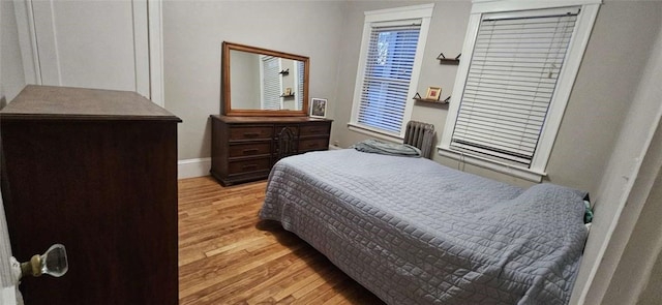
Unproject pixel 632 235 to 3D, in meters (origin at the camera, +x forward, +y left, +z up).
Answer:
(0.31, -0.37, -0.10)

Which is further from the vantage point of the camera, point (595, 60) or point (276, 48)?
point (276, 48)

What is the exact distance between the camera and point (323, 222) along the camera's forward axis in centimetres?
169

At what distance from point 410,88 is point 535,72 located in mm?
1211

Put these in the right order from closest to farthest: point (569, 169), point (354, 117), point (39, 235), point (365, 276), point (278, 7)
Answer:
point (39, 235) < point (365, 276) < point (569, 169) < point (278, 7) < point (354, 117)

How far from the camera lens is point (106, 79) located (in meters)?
2.15

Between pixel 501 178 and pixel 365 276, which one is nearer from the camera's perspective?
pixel 365 276

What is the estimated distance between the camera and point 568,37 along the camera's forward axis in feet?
6.95

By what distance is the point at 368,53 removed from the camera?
141 inches

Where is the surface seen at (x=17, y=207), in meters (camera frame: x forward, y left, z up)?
(0.67, 0.81, -0.14)

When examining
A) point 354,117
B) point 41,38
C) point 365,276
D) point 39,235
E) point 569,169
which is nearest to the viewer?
point 39,235

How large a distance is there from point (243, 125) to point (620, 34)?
10.5 feet

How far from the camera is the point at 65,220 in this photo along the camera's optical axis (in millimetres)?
736

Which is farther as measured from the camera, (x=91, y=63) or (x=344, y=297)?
(x=91, y=63)

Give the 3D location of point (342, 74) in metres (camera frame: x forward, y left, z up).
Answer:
(3.94, -0.18, 1.18)

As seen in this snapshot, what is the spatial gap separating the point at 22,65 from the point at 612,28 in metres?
4.16

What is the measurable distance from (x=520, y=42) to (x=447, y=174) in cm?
140

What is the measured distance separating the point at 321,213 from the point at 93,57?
2199 millimetres

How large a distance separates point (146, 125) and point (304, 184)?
1.14 metres

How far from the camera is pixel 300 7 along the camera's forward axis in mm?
3271

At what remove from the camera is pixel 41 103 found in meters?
0.80

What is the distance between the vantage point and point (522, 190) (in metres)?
1.99

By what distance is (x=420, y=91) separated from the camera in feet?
10.0
